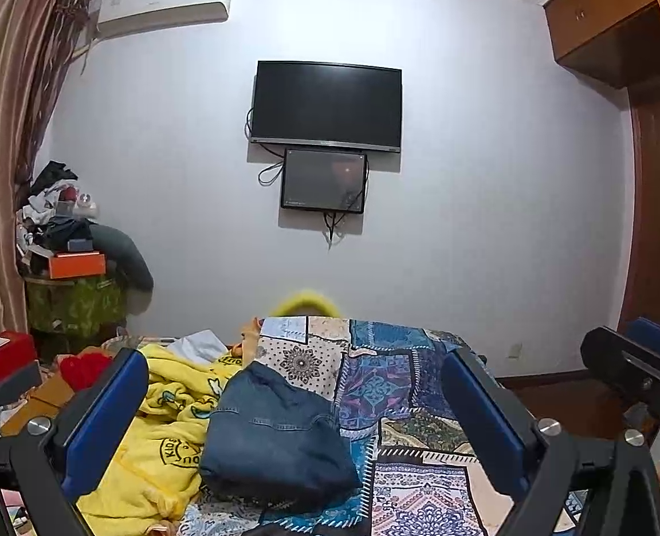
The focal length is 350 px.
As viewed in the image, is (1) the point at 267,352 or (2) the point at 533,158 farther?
(2) the point at 533,158

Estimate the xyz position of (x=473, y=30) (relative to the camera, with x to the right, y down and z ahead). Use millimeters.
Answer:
(893, -1379, 1611)

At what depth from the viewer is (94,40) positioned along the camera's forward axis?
4.977 ft

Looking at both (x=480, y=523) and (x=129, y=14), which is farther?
(x=129, y=14)

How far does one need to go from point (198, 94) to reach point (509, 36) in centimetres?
190.1

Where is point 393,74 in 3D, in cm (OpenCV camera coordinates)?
(34.4, -97.2, 157.1)

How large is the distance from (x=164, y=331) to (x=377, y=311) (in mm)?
1180

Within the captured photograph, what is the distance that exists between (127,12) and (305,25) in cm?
106.4

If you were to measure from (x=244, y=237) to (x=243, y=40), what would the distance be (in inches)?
42.86

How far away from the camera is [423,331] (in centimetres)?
112.8

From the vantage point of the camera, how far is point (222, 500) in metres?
0.449

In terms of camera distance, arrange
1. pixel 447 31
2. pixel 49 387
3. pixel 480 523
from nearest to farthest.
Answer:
pixel 480 523 → pixel 49 387 → pixel 447 31

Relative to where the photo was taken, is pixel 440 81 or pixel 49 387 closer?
pixel 49 387

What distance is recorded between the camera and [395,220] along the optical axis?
1.754 m

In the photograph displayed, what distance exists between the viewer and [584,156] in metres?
1.744

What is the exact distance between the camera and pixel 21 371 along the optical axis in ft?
2.568

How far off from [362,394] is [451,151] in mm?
1399

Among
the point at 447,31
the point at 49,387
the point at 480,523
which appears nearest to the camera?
the point at 480,523

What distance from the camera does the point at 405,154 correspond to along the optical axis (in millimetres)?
1704

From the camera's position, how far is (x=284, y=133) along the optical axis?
5.248 ft

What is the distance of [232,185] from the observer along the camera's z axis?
1698 mm

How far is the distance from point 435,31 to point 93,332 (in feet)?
7.913

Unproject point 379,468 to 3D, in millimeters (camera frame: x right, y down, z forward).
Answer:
(90, 335, 519)
